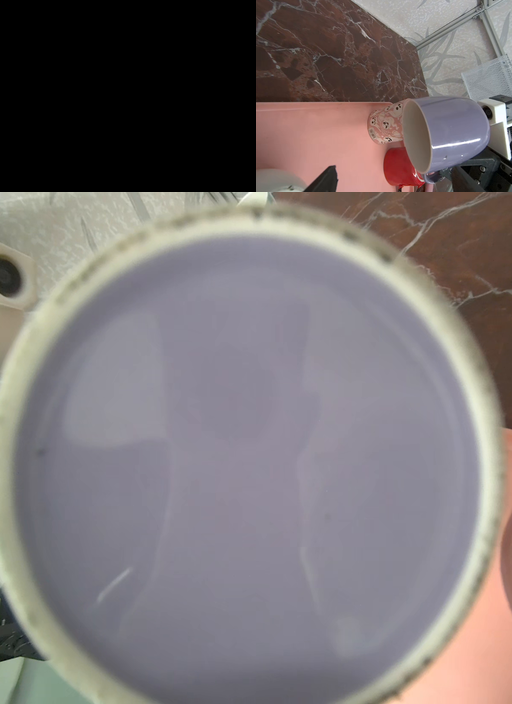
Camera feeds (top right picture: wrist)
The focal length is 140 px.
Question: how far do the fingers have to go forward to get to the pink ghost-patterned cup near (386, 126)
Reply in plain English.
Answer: 183 mm ahead.

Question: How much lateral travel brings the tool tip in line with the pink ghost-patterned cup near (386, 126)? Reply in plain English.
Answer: From here, 22 mm to the left.

